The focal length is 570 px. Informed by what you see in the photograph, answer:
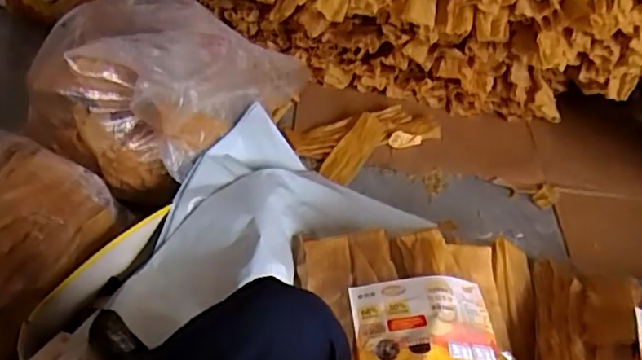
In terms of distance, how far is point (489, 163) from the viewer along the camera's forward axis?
1265 millimetres

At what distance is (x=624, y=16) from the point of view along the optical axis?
41.41 inches

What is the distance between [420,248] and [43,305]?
1.848 feet

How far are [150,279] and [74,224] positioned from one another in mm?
138

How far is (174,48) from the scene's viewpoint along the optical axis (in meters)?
0.923

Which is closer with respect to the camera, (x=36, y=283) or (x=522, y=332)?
(x=36, y=283)

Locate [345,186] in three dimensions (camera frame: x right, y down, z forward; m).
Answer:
(0.047, 0.014, 1.129)

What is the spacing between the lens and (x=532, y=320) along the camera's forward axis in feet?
3.104

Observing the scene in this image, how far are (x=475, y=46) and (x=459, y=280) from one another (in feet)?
1.958

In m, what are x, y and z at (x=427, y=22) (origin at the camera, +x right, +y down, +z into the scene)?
(0.207, -0.311, 1.150)

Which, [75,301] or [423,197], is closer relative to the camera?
[75,301]

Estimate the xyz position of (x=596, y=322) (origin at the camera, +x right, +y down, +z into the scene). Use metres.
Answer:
(0.402, 0.208, 0.875)

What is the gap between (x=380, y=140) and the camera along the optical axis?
48.92 inches

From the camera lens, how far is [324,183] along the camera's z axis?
3.668 ft

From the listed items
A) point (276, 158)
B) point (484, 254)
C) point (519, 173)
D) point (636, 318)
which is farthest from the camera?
point (519, 173)

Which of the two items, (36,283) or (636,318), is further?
(636,318)

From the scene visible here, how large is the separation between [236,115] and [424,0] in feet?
1.417

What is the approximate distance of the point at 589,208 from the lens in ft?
3.924

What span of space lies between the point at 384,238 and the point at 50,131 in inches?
22.60

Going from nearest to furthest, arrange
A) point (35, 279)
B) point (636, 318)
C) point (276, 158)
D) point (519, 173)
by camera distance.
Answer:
point (35, 279) < point (636, 318) < point (276, 158) < point (519, 173)

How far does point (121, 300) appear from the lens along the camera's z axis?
2.710 feet

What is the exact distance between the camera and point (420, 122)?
1.295 metres

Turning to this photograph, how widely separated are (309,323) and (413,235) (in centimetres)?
51.2
